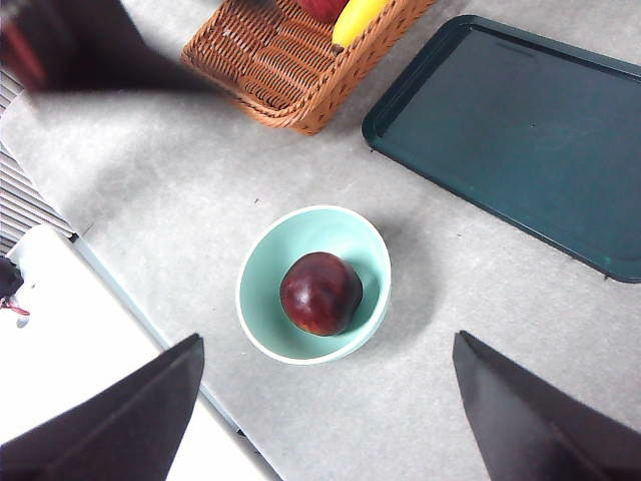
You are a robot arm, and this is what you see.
[request] Must the gripper travel right to line up horizontally with the dark tray at (x=519, y=120), which stays where it is?
[reply] yes
[request] Tell me whether the teal bowl at (x=333, y=229) needs to go down or up in the image to reach the dark tray at (x=519, y=120).
[reply] up
[request] The teal bowl at (x=333, y=229): which way does the dark tray at (x=519, y=120) have to move to get there, right or left?
[reply] left
